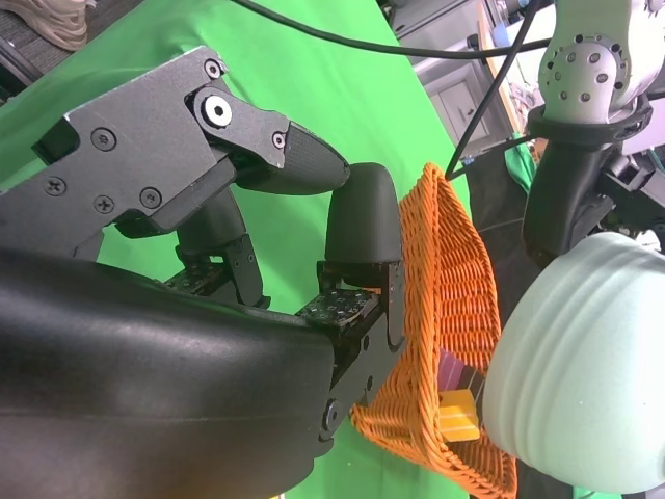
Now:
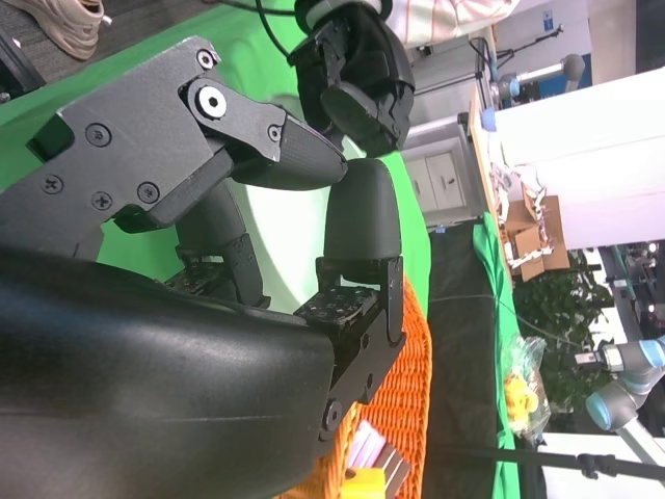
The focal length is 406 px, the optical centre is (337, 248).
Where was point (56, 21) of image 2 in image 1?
[42, 15]
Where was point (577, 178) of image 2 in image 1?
hidden
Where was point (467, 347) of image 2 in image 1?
[518, 272]
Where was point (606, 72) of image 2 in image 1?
out of view
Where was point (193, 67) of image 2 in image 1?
on the gripper
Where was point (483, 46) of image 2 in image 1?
out of view
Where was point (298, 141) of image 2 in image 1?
moved
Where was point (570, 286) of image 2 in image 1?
hidden
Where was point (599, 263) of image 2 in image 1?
hidden
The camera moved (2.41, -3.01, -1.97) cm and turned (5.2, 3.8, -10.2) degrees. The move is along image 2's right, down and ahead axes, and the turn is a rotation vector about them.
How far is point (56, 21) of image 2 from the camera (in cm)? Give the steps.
Match in image 1: (42, 15)
Lens distortion: small
With the camera's turn undone = (42, 15) rotated by (-5.2, -3.8, 10.2) degrees = (60, 2)
Parallax in y = 2 - 21 = -19 px
Pixels from centre = 2 - 248 = -246 px
Depth = (focal length * move down - pixels from centre * move ahead) / parallax = (406 * (-3.01) - (-246) * (-1.97)) / (-19) = (-1222.06 - 484.62) / (-19) = -1706.68 / (-19) = 89.8 cm
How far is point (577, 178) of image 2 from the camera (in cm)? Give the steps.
Match in image 1: hidden, so can't triangulate
Estimated depth ≈ 230.4 cm
